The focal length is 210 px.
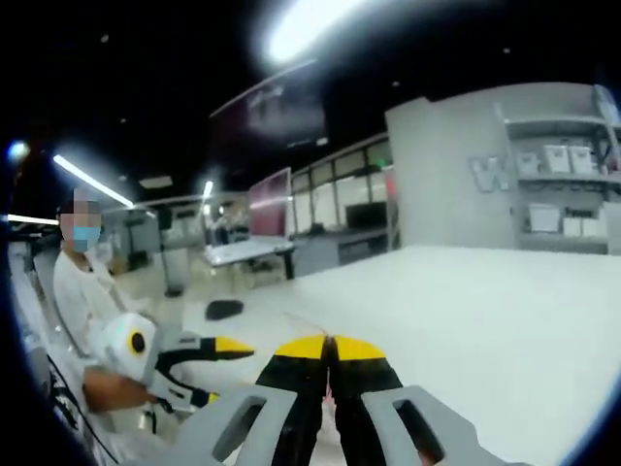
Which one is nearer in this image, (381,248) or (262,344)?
(262,344)

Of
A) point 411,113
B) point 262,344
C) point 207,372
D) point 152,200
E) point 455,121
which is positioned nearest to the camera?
point 207,372

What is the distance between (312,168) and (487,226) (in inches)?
162.18

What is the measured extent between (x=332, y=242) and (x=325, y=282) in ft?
5.74

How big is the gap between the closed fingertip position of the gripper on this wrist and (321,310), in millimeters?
339

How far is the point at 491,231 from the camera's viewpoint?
211.2cm

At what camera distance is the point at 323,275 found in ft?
2.42

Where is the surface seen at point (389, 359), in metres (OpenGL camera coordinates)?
(0.096, -0.173, -0.250)

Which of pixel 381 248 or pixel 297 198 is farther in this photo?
pixel 297 198

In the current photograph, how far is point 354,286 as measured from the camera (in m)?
0.59

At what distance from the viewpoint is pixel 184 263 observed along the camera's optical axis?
3.05 metres

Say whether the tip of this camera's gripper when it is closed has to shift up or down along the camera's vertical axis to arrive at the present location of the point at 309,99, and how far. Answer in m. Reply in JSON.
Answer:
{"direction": "up", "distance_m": 0.515}

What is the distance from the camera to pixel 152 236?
2920 mm

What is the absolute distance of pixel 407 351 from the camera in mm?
260

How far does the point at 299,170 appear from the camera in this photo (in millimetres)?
5287

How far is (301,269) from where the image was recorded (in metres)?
2.96

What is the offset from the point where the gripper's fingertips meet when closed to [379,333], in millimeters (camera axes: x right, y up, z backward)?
(89, -108, -198)

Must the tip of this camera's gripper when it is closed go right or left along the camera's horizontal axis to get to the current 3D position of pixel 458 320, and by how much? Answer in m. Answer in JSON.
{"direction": "right", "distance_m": 0.244}

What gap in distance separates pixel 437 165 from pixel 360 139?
187.7 cm

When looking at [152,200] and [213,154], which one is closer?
[213,154]

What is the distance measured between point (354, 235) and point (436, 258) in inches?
69.15

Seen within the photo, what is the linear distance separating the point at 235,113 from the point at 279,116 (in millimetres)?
264

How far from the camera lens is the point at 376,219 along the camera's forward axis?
3.19 meters

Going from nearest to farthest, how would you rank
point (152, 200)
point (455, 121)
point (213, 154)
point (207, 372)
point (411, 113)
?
1. point (207, 372)
2. point (213, 154)
3. point (455, 121)
4. point (411, 113)
5. point (152, 200)

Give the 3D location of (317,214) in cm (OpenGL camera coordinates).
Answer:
(-12.5, 64.7, -507.9)

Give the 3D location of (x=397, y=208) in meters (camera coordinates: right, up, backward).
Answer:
(1.112, 0.477, -2.911)

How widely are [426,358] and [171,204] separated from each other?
4787 mm
